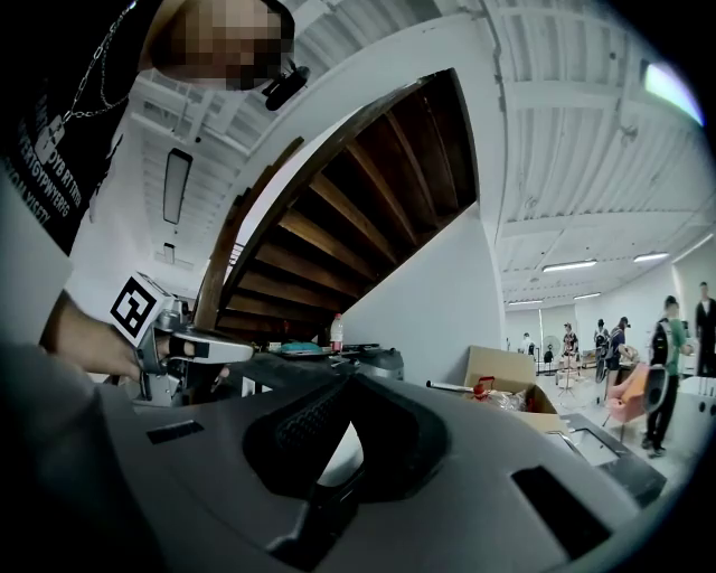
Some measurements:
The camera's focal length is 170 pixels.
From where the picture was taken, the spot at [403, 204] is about 1287 mm away.
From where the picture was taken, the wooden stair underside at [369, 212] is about 1209 mm away.
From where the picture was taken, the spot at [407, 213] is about 1390 mm away.
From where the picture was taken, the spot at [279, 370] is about 528 mm away.
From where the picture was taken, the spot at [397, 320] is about 1657 mm away.
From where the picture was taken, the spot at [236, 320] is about 1361 mm away.
